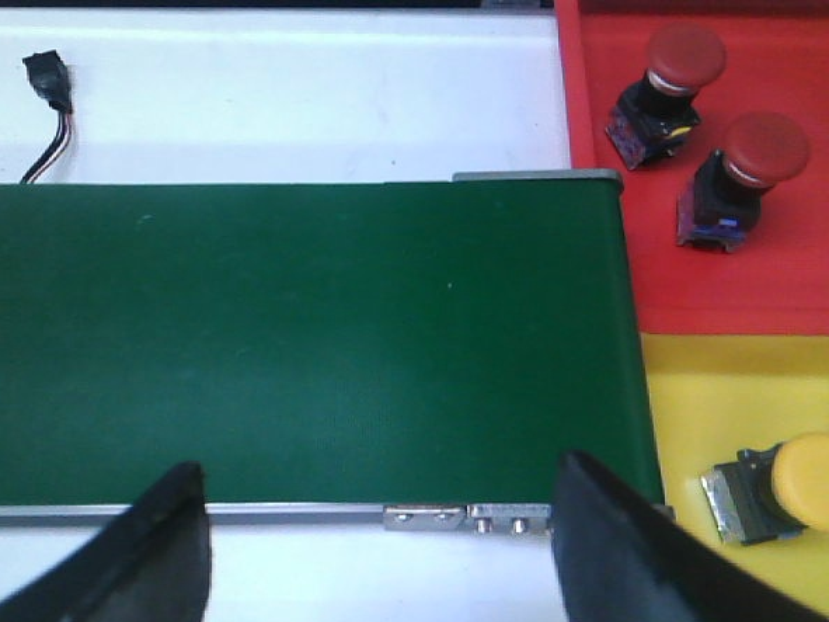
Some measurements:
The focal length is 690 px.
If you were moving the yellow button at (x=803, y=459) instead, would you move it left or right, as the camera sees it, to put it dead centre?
left
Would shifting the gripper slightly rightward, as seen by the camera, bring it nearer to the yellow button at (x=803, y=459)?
yes
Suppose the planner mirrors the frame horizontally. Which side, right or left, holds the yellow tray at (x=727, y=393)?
left
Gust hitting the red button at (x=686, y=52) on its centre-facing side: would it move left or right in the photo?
right
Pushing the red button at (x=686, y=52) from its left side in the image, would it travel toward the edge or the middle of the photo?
the edge
